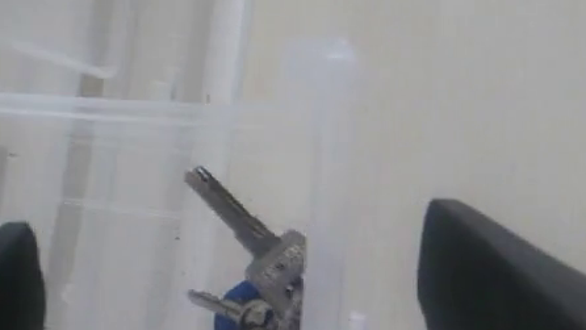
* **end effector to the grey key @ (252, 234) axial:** 10 cm
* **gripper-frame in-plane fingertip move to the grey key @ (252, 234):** right 1 cm / down 4 cm
